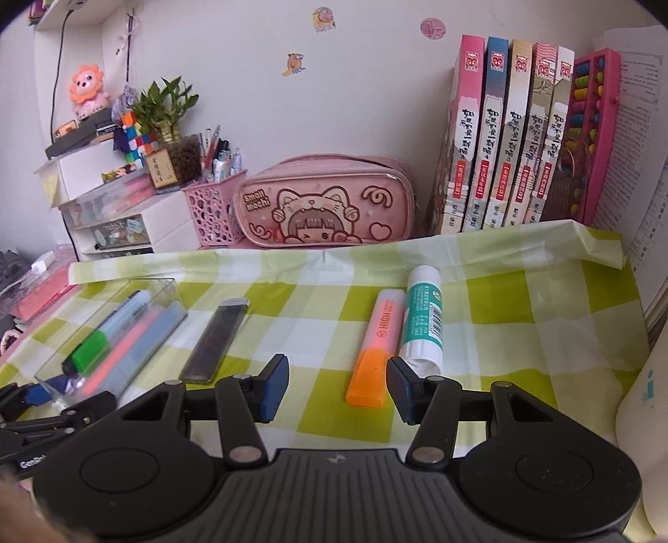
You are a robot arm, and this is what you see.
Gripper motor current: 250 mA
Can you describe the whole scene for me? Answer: A black two-fingered gripper reaches over a desk covered with a green and white checkered cloth, where some stationery is laid out. Behind it are a decorated pouch, a row of books, a plant and small storage drawers against a pale wall. Papers hang on the right side.
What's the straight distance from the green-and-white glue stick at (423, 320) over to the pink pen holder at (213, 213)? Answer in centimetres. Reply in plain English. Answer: Roughly 34.8 cm.
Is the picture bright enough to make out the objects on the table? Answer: Yes, the scene is lit well enough to see the objects on the table clearly.
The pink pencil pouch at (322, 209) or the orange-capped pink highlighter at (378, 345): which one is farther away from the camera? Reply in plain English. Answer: the pink pencil pouch
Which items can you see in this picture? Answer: I can see a glue stick, a highlighter, a slim dark case, a clear container with pens, a pink pouch, a pink basket of pens, books, an abacus-like bead frame, a plant, a colorful puzzle cube and a black gripper.
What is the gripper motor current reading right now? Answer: The gripper motor current is 250 mA.
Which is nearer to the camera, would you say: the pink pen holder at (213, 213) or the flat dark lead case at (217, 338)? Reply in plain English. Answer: The flat dark lead case, by the look of it.
